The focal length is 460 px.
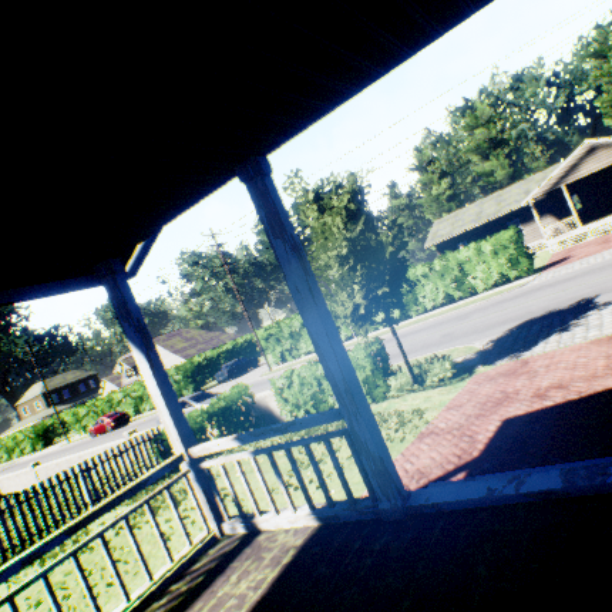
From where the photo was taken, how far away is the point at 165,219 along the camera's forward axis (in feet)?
16.2

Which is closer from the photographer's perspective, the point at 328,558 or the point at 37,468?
the point at 328,558

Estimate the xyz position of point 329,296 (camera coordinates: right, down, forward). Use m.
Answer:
(0.70, -0.27, 12.81)

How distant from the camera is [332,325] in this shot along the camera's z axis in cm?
420

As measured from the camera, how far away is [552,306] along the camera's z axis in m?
16.0

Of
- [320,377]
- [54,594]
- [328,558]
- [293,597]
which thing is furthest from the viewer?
[320,377]

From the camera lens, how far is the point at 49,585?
4.31 m

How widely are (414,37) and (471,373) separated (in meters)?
10.9

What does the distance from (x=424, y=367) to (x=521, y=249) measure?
643 inches

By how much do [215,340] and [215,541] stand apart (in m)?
60.4

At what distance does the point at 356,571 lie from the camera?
366cm

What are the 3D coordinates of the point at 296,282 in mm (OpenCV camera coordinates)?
(-70, -217, 4138)

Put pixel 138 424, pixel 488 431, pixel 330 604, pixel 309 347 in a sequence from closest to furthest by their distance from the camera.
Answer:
pixel 330 604 < pixel 488 431 < pixel 309 347 < pixel 138 424

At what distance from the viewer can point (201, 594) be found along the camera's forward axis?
4.48m

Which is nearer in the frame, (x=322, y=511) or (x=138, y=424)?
(x=322, y=511)

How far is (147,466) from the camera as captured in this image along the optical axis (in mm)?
14132

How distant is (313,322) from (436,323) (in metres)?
21.3

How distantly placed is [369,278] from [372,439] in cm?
834

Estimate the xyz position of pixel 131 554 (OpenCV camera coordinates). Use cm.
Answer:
(-280, 404, 798)

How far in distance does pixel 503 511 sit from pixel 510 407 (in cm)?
524

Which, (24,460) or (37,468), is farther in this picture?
(24,460)

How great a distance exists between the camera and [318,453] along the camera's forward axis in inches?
385

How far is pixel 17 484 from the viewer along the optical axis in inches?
1190
